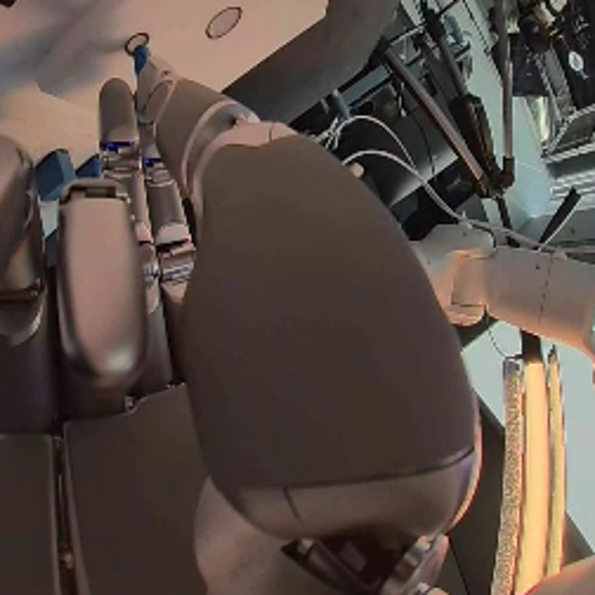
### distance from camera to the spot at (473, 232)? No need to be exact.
about 0.46 m

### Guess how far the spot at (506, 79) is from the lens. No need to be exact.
about 0.53 m

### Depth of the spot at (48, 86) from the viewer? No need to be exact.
about 0.09 m

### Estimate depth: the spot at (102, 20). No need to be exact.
about 0.08 m

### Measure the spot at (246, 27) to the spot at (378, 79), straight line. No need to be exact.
about 1.32 m

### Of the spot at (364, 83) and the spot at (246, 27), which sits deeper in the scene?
the spot at (364, 83)

